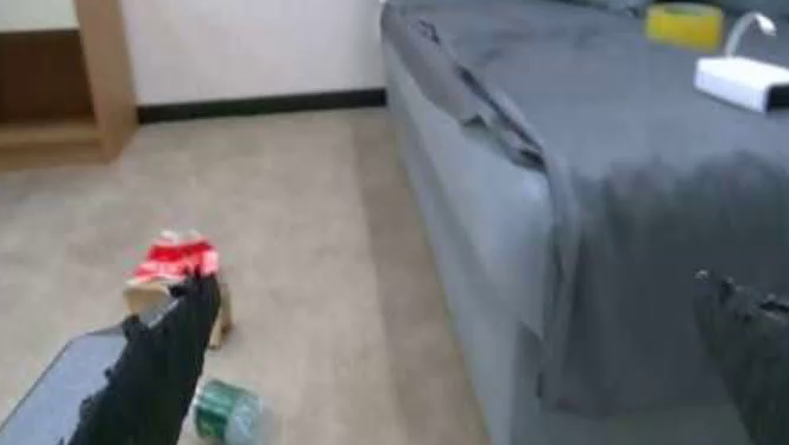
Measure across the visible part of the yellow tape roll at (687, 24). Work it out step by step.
Physical size ≈ 12.3 cm
Edge pixels: (646, 18), (723, 31)
Size in the image = √((723 − 646)² + (31 − 18)²) = 78 px
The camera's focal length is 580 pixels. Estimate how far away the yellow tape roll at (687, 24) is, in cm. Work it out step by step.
Distance from the camera = focal length × physical size / size in the image = 580 × 12.3 / 78 = 91.5 cm
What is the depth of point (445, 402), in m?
0.827
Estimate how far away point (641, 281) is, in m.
0.526
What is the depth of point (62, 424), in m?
0.067
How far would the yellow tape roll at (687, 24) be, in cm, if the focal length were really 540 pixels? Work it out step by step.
Distance from the camera = focal length × physical size / size in the image = 540 × 12.3 / 78 = 85.2 cm
